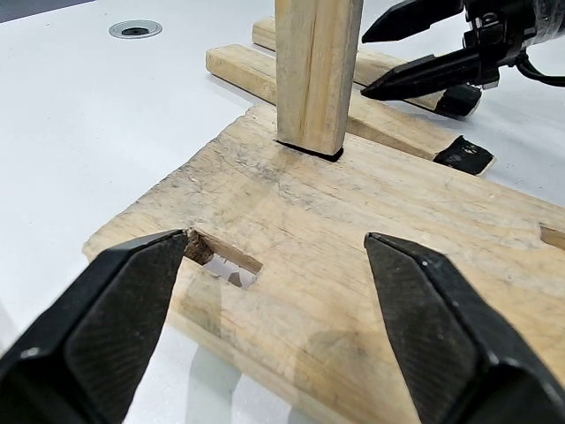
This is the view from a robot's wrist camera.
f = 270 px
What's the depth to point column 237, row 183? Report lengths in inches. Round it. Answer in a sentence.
Point column 237, row 183 appears at a camera distance of 6 in.
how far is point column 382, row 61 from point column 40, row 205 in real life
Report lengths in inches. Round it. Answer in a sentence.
As the crow flies, point column 40, row 205 to point column 382, row 61 is 11 in.
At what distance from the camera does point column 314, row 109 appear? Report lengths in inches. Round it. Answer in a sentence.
In camera coordinates, point column 314, row 109 has a depth of 6 in.
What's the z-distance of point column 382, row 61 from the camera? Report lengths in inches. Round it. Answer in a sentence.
In camera coordinates, point column 382, row 61 has a depth of 10 in.
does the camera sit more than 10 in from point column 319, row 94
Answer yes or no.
No.
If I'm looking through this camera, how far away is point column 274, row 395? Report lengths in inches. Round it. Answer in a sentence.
The camera's distance to point column 274, row 395 comes out to 4 in.
